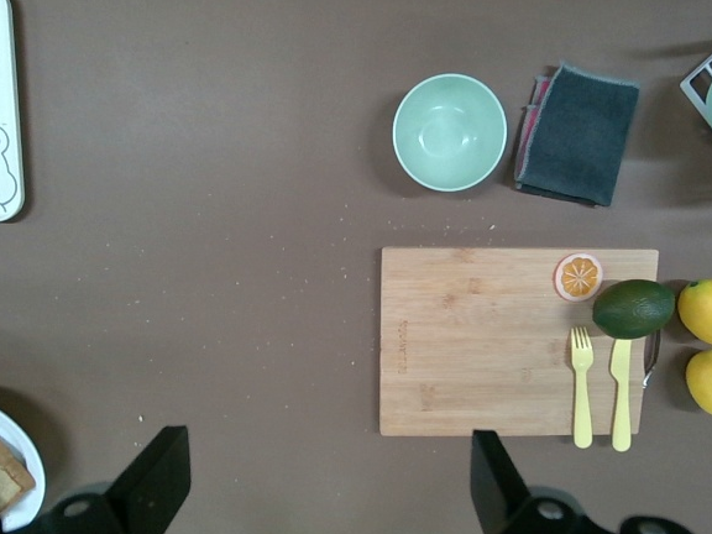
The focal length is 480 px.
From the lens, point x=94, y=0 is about 53.2 cm away.
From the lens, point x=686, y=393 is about 59.7 cm away.
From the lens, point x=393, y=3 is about 52.6 cm away.
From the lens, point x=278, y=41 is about 53.6 cm away.
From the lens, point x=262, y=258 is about 57.8 cm away.
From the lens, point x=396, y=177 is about 55.9 cm away.
